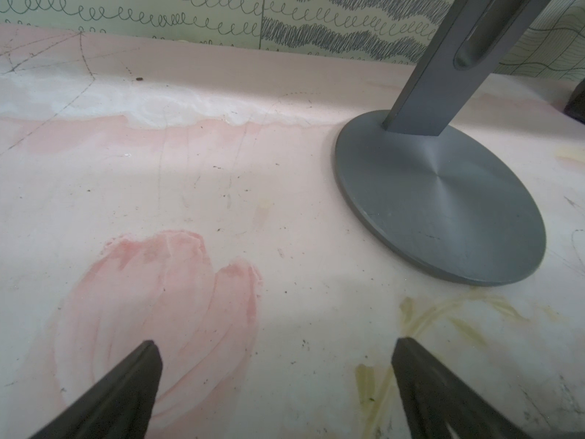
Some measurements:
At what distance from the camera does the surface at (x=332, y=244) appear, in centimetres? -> ~19.0 centimetres
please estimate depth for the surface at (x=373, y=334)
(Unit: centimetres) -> ~16.0 centimetres
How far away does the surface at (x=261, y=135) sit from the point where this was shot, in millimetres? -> ~241 millimetres
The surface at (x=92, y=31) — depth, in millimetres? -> ~298 millimetres
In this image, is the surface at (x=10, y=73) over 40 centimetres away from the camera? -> nope
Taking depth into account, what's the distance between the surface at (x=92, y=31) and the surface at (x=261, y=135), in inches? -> ~11.0 inches
